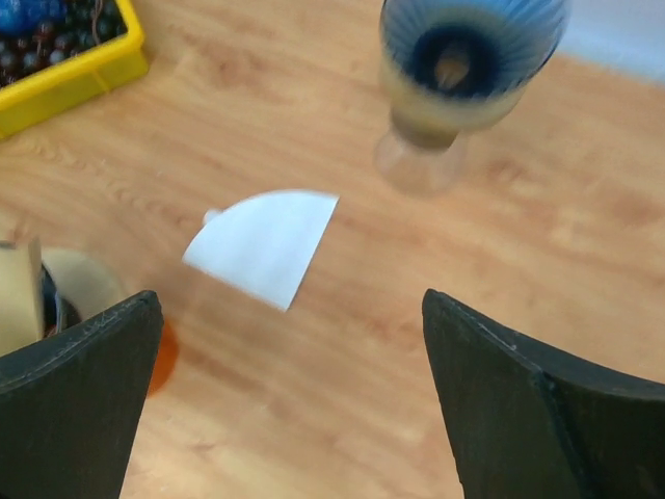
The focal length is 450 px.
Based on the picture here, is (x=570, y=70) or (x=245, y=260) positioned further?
(x=570, y=70)

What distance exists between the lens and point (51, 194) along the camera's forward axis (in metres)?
0.438

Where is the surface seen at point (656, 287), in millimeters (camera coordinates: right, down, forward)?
(281, 33, 411)

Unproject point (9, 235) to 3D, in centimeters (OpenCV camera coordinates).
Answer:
(-33.1, -1.4, 42.6)

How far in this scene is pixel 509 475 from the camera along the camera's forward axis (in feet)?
0.304

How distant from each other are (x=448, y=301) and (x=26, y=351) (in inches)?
4.19

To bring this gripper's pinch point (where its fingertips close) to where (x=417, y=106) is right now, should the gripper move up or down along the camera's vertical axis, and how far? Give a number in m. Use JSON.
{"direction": "up", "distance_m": 0.112}

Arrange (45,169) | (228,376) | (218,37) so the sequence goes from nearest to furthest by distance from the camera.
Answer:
(228,376) → (45,169) → (218,37)

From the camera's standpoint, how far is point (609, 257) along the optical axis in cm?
41.9

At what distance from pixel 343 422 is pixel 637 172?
14.13 inches

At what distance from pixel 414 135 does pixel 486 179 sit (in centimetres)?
13.2

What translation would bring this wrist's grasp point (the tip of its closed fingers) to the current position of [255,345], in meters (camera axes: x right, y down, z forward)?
(-0.051, 0.069, 0.249)

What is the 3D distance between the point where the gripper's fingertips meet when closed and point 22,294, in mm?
131

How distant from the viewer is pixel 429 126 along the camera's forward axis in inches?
12.28

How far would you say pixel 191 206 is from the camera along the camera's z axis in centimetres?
43.4

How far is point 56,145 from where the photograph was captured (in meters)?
0.455

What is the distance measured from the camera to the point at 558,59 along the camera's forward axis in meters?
0.477

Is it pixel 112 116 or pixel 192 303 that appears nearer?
pixel 192 303

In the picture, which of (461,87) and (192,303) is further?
(192,303)

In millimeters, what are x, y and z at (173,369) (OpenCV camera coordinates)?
(-144, 108, 390)

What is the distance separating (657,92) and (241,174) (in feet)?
1.378

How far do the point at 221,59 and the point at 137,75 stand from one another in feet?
0.309

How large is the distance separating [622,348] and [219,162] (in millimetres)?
403

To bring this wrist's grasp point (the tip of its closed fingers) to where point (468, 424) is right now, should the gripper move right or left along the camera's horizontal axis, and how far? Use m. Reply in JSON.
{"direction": "right", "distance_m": 0.053}

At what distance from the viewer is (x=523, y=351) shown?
94 mm

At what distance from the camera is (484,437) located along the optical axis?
104 millimetres

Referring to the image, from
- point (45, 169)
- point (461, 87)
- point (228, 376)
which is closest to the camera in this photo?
point (461, 87)
